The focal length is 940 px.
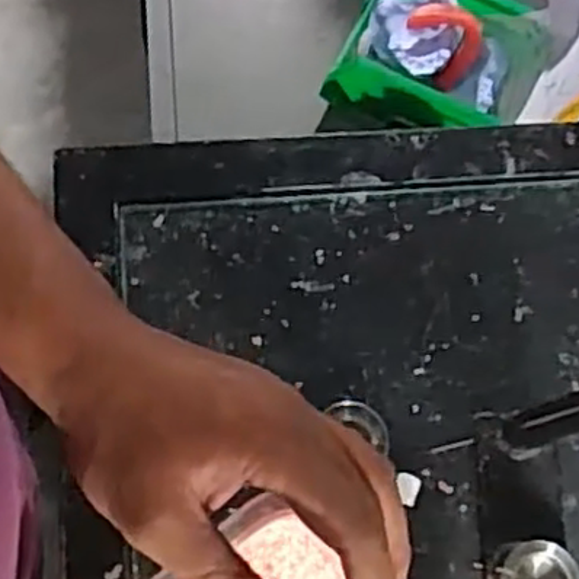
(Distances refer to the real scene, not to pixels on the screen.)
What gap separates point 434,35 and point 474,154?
168mm

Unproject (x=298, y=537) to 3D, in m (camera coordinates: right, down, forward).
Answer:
(0.004, 0.116, 0.454)

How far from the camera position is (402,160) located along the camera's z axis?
1.699 feet

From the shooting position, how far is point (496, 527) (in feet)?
1.557

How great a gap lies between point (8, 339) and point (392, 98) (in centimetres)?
40.6

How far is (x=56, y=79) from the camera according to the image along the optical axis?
132.3 centimetres

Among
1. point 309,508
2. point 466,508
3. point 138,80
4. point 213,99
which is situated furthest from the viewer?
point 138,80

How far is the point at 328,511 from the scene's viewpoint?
324mm

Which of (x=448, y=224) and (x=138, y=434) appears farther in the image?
(x=448, y=224)

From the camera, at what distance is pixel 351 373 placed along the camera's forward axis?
49.1 centimetres

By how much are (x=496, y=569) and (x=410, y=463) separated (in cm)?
6.3

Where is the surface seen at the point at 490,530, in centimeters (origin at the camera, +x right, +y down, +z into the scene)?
(9.9, 11.8, 47.5)

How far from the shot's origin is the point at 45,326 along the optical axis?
34.4 centimetres

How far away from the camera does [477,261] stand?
1.662 ft

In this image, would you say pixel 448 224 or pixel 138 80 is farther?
pixel 138 80

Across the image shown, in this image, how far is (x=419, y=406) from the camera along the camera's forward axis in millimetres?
489

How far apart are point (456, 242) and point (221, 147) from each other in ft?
0.451

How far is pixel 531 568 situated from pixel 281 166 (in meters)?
0.237

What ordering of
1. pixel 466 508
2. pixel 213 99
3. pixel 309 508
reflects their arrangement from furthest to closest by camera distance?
pixel 213 99 > pixel 466 508 > pixel 309 508

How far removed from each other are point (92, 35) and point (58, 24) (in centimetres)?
8.2

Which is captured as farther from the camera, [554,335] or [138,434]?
[554,335]

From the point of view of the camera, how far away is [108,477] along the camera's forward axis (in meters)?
0.335

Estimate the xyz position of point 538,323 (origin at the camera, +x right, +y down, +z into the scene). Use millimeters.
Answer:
(131, 18, 501)
